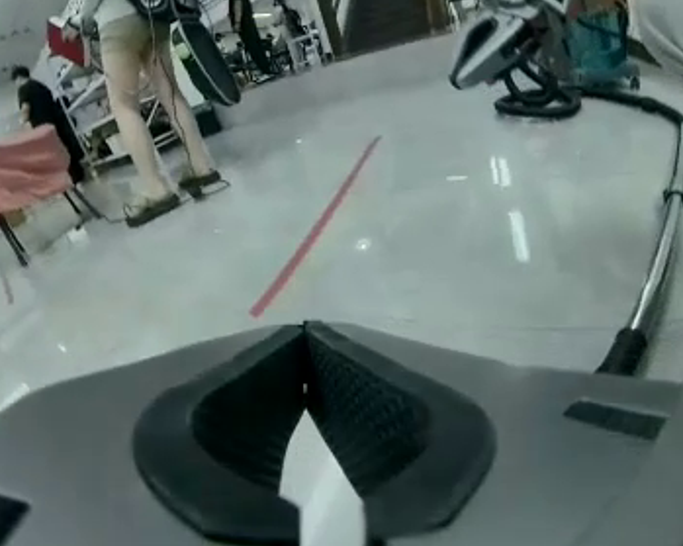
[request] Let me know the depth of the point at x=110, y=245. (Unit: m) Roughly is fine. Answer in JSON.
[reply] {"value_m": 1.00}
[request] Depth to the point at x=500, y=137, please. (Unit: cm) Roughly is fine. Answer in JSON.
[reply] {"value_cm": 81}
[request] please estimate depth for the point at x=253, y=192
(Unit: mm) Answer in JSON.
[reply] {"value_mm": 1016}
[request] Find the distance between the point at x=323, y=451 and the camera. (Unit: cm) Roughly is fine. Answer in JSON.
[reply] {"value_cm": 35}
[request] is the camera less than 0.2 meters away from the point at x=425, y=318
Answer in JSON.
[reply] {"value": false}
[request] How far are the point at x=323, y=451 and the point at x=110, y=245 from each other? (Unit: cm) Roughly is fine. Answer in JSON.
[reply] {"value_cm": 115}
